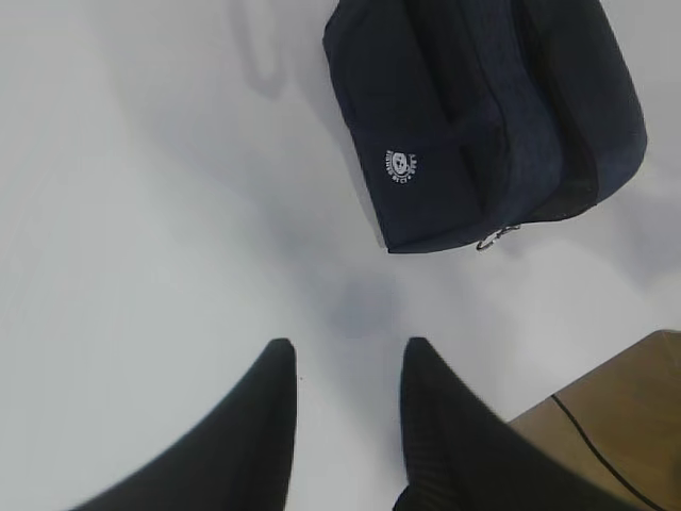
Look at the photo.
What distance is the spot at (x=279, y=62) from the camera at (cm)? Estimated at 47.8 cm.
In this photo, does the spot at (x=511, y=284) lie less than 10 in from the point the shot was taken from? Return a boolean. False
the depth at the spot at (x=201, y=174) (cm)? 44.0 cm from the camera.
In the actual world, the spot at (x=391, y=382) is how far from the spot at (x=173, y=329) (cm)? I get 18.7 cm.
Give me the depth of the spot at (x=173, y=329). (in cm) 41.2 cm from the camera.
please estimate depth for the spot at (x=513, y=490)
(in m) The camera is 0.064 m from the spot at (x=513, y=490).
